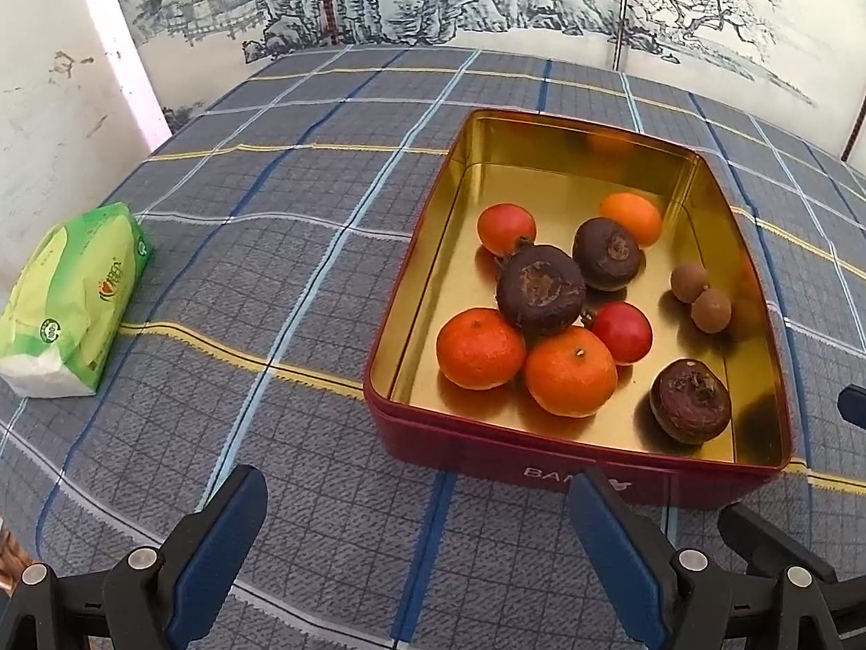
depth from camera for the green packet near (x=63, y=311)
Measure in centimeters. Roughly 19.3cm.
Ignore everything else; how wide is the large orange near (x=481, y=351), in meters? Looks like 0.036m.
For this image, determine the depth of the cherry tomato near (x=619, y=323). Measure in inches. The depth is 7.1in.
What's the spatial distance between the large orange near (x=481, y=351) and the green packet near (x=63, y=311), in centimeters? About 24.6cm apart.
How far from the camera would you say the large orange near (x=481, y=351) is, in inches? Its depth is about 6.8in.
